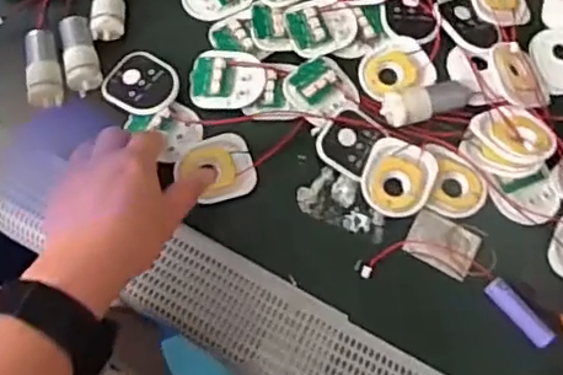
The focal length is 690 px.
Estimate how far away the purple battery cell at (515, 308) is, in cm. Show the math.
Opposite edges: (489, 282), (550, 345)
Physical size ≈ 5.9 cm
Apparent size = √((550 - 489)² + (345 - 282)²) = 88 px
Depth = focal length · physical size / apparent size = 690 · 5.9 / 88 = 46.3 cm
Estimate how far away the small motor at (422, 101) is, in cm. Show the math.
Opposite edges: (382, 115), (473, 88)
Physical size ≈ 7.2 cm
Apparent size = √((473 - 382)² + (115 - 88)²) = 95 px
Depth = focal length · physical size / apparent size = 690 · 7.2 / 95 = 52.3 cm
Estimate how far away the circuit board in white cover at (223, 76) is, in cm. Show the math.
Opposite edges: (188, 80), (267, 80)
Physical size ≈ 6.2 cm
Apparent size = 267 - 188 = 79 px
Depth = focal length · physical size / apparent size = 690 · 6.2 / 79 = 54.2 cm
